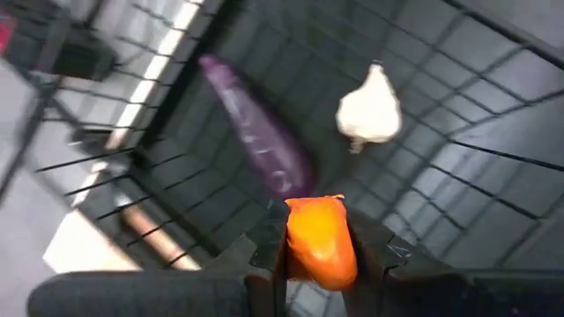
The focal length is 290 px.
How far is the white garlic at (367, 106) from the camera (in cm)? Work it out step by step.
Physical size ≈ 4.8 cm
Edges: (336, 120), (395, 94)
Apparent size = √((395 − 336)² + (120 − 94)²) = 64 px
Distance from the camera = focal length × physical size ÷ apparent size = 290 × 4.8 ÷ 64 = 21.8 cm
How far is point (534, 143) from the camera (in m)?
0.220
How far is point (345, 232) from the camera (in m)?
0.078
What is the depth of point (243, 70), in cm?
27.6
